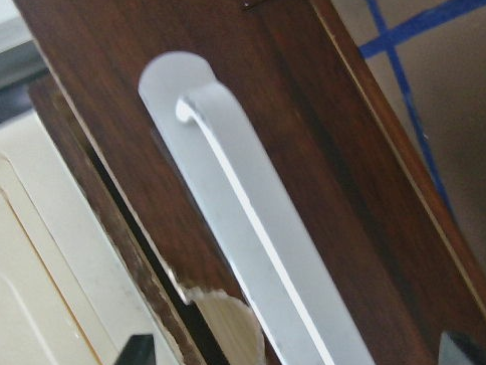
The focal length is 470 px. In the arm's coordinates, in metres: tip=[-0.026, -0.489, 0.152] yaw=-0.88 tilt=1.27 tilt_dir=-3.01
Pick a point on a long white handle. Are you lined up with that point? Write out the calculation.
Long white handle: at (235, 184)
Going straight down, the gripper lands: right of the picture
Gap right in the picture ~ -0.043 m
Gap up in the picture ~ 0.034 m
Picture right, in the arm's axes = (cos(yaw), sin(yaw)) = (cos(-0.88), sin(-0.88)) = (0.637, -0.771)
Picture up, in the arm's axes = (-sin(yaw), cos(yaw)) = (0.771, 0.637)
Move = gap right * picture right + gap up * picture up = -0.043 * (0.637, -0.771) + 0.034 * (0.771, 0.637) = (-0.001, 0.055) m
Target = tip + move = (-0.026, -0.489) + (-0.001, 0.055) = (-0.027, -0.434) m
Distance to move = sqrt((-0.001)**2 + 0.055**2) = 0.055 m
Lined up (within 0.02 m)? 0.055 >= 0.02, so no
